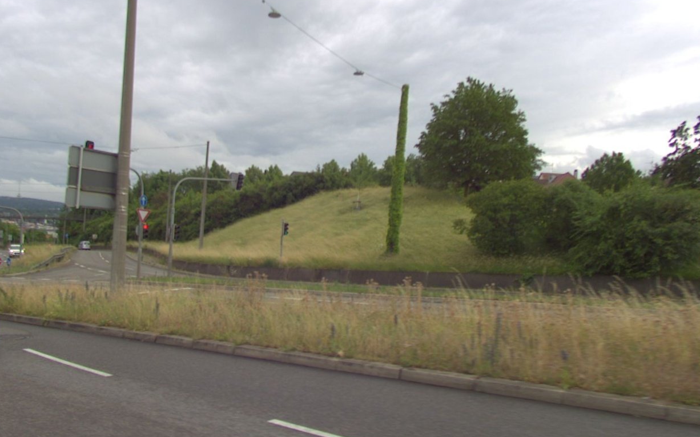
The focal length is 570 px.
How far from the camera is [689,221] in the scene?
27944 mm

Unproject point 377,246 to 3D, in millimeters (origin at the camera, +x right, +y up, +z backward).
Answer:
(1722, -1860, -38445)

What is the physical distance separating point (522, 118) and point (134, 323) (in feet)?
161

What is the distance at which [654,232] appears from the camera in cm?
2610

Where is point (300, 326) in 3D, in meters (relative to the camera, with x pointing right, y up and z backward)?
(-0.89, -1.85, -9.98)

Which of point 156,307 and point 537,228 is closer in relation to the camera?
point 156,307

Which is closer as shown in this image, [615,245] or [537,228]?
[615,245]

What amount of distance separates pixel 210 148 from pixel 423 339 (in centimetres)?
4695

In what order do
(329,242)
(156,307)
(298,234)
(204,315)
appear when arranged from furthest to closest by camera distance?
(298,234) > (329,242) > (156,307) > (204,315)

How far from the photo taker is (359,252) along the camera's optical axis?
38.4 m

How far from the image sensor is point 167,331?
34.6 ft

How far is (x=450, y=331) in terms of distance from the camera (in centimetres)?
940

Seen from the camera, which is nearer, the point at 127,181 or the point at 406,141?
the point at 127,181

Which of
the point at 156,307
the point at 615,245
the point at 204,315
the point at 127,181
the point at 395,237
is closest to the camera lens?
the point at 204,315

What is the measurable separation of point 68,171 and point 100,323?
4379 millimetres

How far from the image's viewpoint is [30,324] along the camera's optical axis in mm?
12629

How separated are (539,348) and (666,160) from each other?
59471mm

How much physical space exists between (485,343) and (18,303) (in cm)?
1144

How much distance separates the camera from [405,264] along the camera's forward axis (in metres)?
32.7

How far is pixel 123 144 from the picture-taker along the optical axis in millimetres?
14998

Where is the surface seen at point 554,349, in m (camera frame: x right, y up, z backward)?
(2.85, -1.80, -8.45)

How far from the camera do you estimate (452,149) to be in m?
48.7

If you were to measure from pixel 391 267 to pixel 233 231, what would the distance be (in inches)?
1233
